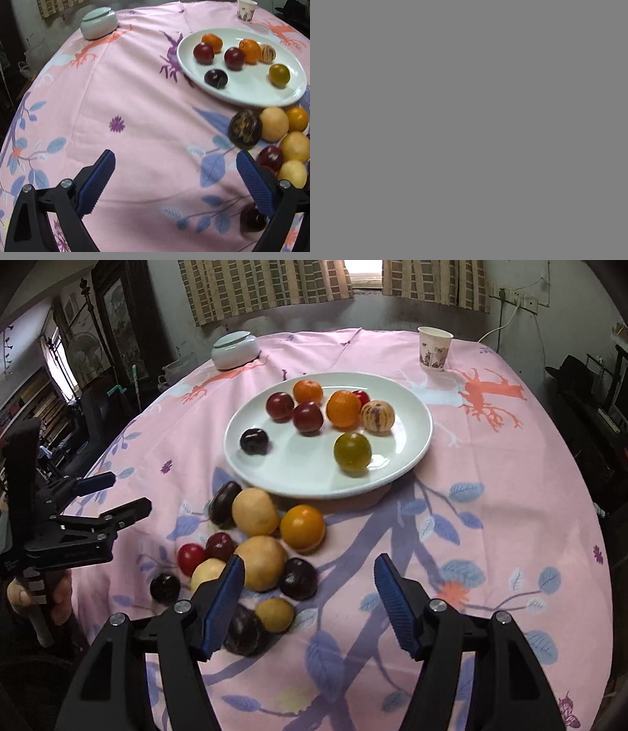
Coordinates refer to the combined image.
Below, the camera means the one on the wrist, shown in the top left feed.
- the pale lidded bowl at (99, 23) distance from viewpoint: 41 centimetres
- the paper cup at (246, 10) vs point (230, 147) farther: the paper cup at (246, 10)
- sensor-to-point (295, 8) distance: 58 centimetres
